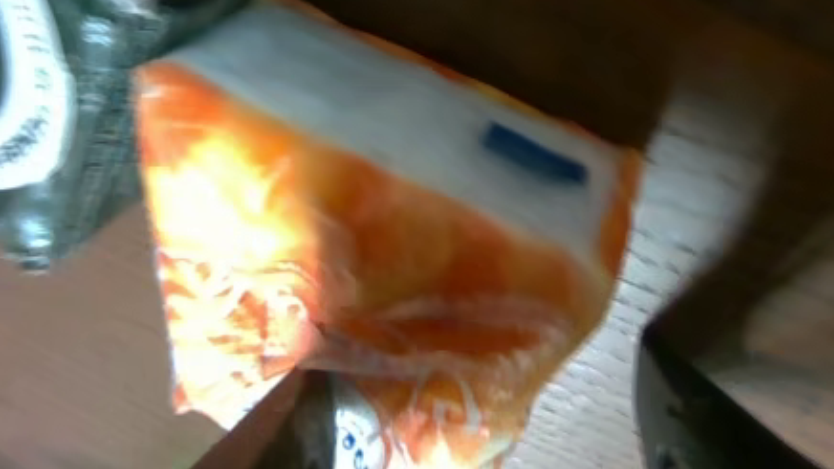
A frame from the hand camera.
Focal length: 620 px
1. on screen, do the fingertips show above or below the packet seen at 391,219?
Below
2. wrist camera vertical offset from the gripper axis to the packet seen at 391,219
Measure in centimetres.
Up by 4.1cm
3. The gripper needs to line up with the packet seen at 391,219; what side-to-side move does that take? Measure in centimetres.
Left by 0.8cm
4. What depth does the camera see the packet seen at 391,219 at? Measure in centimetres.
6.2cm
